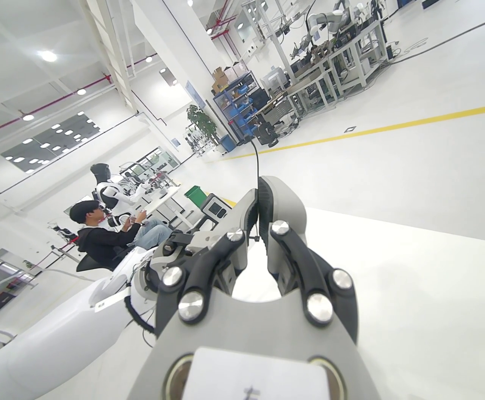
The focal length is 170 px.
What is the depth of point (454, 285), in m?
0.245
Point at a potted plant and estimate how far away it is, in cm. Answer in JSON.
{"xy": [196, 116], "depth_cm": 506.4}
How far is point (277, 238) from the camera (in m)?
0.083
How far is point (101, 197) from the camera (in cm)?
211.0
